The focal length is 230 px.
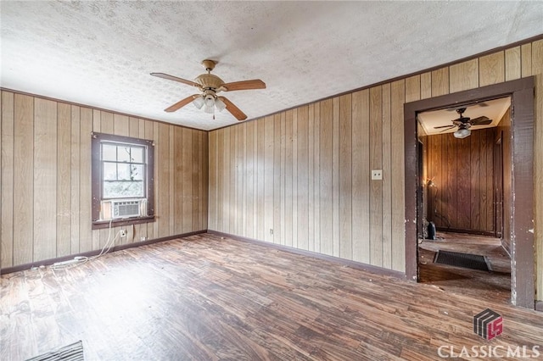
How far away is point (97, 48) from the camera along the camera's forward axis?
2324 millimetres

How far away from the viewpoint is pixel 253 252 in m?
4.17

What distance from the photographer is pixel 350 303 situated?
91.9 inches

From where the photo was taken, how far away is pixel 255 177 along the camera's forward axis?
15.7ft

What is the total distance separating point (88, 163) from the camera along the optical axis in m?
3.99

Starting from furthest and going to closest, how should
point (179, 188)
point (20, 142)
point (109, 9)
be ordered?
point (179, 188) → point (20, 142) → point (109, 9)

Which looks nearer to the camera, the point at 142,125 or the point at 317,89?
the point at 317,89

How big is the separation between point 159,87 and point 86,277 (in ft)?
9.20

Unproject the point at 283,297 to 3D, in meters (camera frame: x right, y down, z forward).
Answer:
(0.14, 1.29, 2.49)

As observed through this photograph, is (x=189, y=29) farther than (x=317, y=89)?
No

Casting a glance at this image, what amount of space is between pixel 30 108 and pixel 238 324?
437cm

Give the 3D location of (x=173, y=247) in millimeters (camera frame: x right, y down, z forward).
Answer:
(-1944, 1338, 4473)

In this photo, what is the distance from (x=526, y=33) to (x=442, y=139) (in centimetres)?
451

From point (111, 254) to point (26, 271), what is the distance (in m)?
1.04

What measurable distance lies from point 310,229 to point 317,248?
1.12ft

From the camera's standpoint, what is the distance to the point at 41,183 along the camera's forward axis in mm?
3510

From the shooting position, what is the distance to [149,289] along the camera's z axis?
8.84 ft

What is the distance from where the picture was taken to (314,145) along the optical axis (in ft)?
12.6

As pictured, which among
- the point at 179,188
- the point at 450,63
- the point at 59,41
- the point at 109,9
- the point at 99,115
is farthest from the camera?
the point at 179,188

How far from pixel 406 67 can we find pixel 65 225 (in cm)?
556

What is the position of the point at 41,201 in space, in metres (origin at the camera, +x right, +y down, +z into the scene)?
(-3.58, 0.32, 3.50)

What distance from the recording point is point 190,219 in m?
5.48

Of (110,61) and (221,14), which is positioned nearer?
(221,14)
